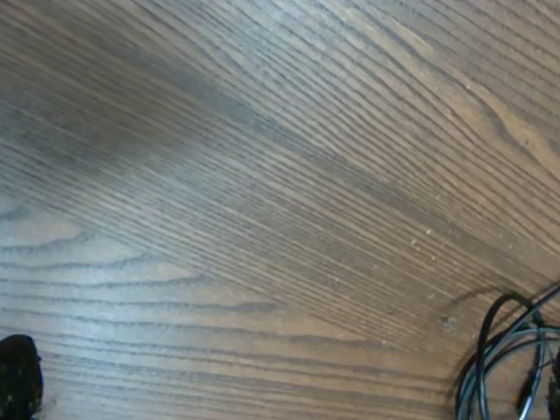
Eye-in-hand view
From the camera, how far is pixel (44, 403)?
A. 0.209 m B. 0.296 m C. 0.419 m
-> B. 0.296 m
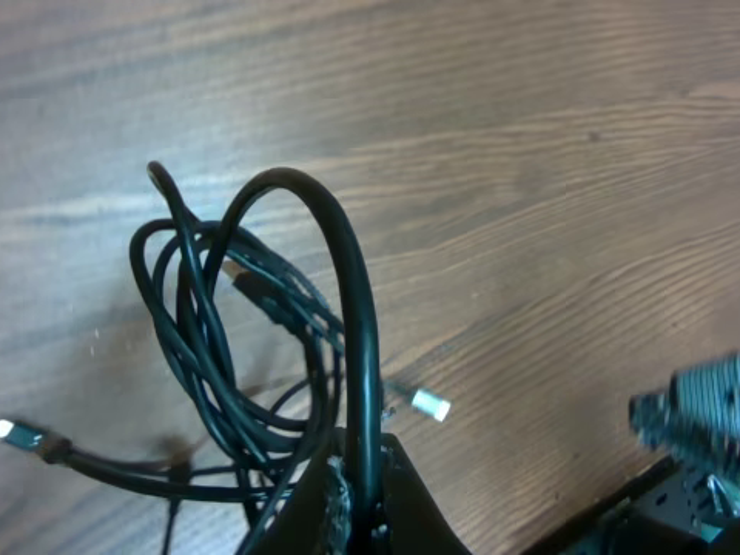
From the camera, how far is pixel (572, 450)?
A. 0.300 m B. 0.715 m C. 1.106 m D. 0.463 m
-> D. 0.463 m
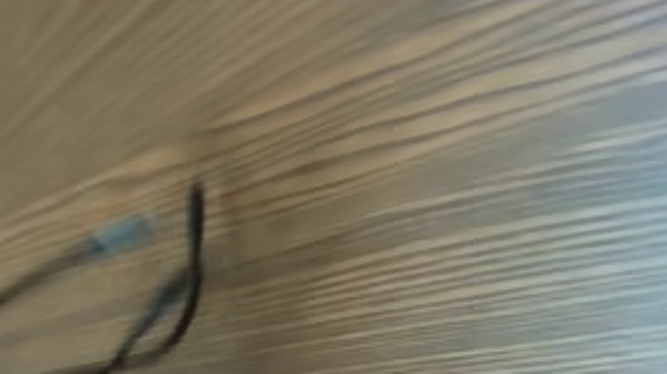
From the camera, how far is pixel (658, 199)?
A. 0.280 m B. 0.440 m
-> A. 0.280 m
